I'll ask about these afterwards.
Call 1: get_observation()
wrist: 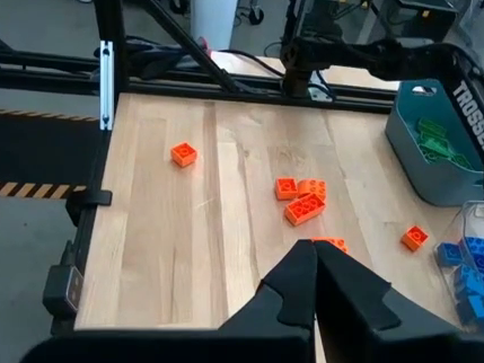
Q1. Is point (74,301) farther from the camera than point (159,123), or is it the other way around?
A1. point (159,123)

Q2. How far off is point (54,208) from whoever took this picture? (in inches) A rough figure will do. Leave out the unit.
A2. 60

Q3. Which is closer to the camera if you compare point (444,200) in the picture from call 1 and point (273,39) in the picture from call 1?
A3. point (444,200) in the picture from call 1

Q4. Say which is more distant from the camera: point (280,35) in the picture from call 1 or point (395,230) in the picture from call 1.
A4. point (280,35) in the picture from call 1

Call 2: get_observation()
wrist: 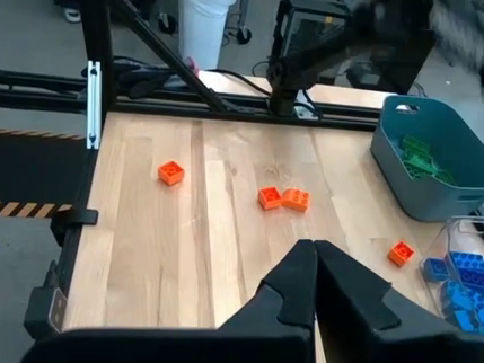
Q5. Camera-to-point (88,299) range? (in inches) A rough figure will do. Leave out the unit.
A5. 19

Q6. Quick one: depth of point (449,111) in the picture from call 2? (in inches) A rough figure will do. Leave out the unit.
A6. 30

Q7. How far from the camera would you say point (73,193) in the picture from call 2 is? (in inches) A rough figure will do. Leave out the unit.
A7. 24

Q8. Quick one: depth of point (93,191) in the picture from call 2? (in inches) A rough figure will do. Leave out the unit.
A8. 24

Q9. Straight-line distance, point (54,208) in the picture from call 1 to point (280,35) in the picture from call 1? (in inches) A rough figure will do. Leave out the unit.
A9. 75

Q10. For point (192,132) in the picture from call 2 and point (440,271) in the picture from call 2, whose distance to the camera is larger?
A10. point (192,132) in the picture from call 2

